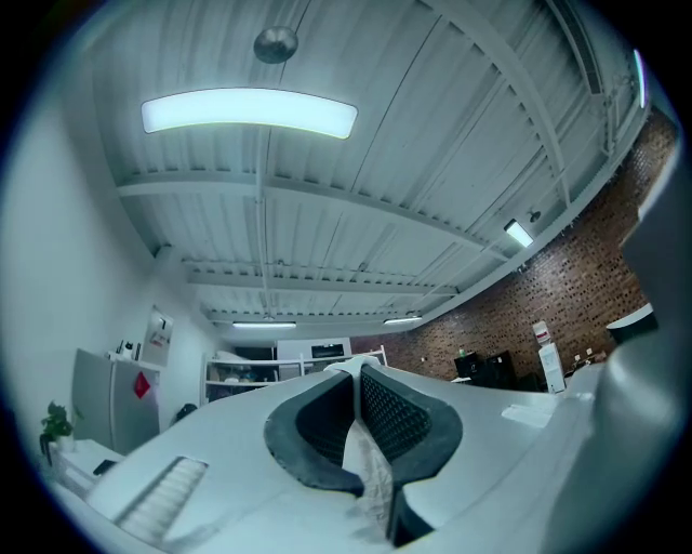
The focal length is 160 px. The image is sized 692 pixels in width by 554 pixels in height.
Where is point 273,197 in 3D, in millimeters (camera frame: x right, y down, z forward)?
(-584, -631, 1092)

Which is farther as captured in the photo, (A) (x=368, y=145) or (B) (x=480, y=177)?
(B) (x=480, y=177)

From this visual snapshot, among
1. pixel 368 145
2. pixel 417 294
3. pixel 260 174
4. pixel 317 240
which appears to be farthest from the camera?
pixel 417 294

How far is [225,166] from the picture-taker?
0.921 m

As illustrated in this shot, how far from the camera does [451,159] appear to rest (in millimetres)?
1135

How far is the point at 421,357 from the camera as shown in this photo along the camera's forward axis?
4.576 metres

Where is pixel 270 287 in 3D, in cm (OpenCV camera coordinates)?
(-112.1, 9.8, 217.3)

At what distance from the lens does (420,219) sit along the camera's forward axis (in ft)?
5.182

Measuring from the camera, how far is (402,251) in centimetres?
220.2

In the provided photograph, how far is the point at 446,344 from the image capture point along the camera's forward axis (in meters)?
3.862

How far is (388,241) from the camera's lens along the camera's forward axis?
1.995m

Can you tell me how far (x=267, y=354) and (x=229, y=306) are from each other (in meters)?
2.250

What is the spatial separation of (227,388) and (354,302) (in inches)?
126.52

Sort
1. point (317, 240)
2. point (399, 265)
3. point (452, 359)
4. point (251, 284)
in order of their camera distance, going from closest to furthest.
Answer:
point (317, 240) → point (251, 284) → point (399, 265) → point (452, 359)

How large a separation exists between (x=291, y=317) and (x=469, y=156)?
13.171 ft

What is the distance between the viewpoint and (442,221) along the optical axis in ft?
5.892

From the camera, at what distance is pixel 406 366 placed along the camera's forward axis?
5.070 m

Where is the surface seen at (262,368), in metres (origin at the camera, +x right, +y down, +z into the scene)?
(-2.329, 2.339, 3.710)

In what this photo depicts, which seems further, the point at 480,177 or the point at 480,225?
the point at 480,225

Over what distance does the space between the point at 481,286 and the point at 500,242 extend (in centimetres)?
119.1

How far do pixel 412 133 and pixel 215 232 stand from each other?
2056 millimetres

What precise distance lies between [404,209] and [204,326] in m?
3.938
